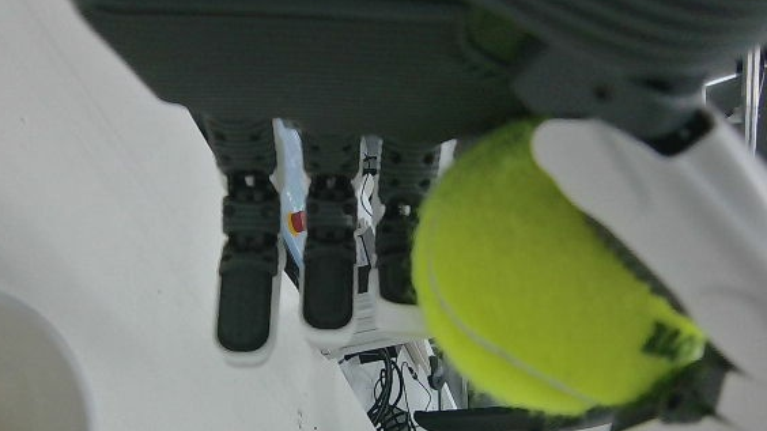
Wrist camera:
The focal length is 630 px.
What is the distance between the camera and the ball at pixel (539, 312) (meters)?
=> Roughly 0.110 meters.
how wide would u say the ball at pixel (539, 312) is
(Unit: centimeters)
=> Roughly 5.0 centimeters.
